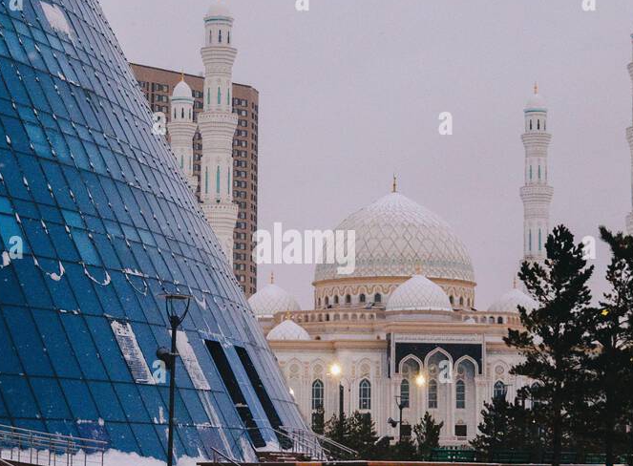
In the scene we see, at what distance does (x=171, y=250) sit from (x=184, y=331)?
461 centimetres

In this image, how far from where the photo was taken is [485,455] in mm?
74024

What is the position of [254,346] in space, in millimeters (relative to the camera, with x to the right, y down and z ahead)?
(-2625, 4783, 59109)

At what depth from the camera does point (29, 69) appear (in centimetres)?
5388

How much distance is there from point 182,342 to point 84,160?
26.6 ft

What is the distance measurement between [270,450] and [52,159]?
13.3 metres

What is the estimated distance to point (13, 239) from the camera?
47.2m

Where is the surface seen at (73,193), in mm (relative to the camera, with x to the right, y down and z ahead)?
(-8895, -1444, 51248)

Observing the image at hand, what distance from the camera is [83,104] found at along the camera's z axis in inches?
2217

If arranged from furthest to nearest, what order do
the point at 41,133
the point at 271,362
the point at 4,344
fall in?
1. the point at 271,362
2. the point at 41,133
3. the point at 4,344

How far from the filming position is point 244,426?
51.3 metres

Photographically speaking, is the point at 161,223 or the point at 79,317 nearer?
the point at 79,317

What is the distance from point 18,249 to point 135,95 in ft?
60.2

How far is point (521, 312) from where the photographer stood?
6384 centimetres

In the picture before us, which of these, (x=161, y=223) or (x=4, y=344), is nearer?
(x=4, y=344)

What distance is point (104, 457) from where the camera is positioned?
43988mm

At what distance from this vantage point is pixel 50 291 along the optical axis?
4694cm

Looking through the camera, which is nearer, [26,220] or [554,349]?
[26,220]

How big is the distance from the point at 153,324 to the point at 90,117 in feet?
34.3

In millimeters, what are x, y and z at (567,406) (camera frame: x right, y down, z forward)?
(10548, 7280, 58748)

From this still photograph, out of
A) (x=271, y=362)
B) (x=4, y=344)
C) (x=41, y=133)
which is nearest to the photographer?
(x=4, y=344)

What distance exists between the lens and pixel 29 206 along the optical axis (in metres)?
48.7

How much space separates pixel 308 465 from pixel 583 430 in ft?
76.5
